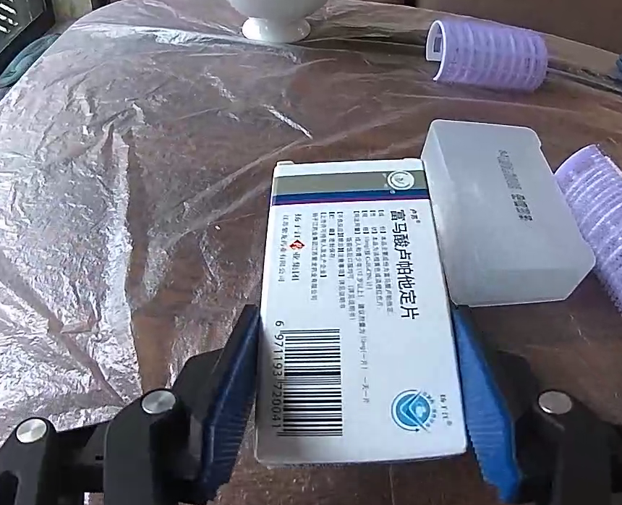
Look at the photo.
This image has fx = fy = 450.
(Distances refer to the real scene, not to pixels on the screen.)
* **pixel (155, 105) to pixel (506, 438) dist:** 22.2 centimetres
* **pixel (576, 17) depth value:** 112.1 centimetres
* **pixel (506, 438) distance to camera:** 7.0 centimetres
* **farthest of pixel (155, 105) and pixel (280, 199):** Pixel (155, 105)
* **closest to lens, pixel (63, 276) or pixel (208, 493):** Pixel (208, 493)
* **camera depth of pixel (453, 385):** 9.8 centimetres
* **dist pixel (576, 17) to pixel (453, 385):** 154.5 centimetres
